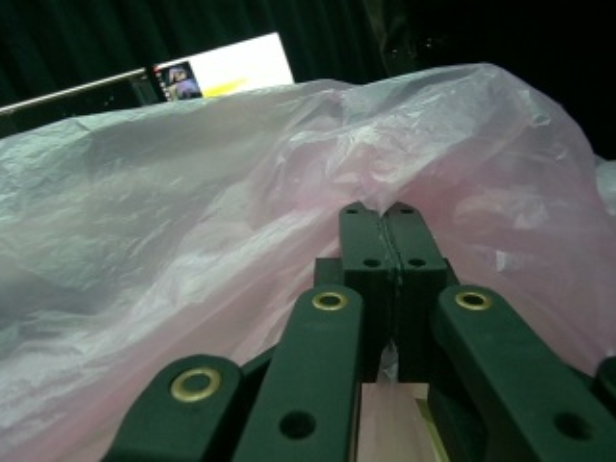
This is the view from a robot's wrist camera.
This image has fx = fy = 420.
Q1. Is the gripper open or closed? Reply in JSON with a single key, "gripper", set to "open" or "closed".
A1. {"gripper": "closed"}

Q2. Find how much deeper pixel x=374, y=72 is than the spot seen at x=224, y=66 in this image. Measure in feet. Just the number.
A2. 1.8

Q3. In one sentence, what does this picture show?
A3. A dark robot gripper is pinching a thin, translucent pinkish plastic sheet or bag, with a lit screen behind it.

Q4. Less than 10 feet from the camera: is that where pixel x=39, y=52 is? Return a boolean.
A4. True

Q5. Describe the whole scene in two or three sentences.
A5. A dark jointed gripper with brass-coloured rings at its joints reaches in from the bottom of the view, its two fingertips holding crinkled, see-through pinkish plastic. The plastic spreads across most of the view. Behind it, the background is dark, with a bright screen at the upper left and what look like dark curtain folds.

Q6. Tell me the distance from the viewpoint to pixel x=0, y=60. Measure in feet. Just the number.
A6. 5.6

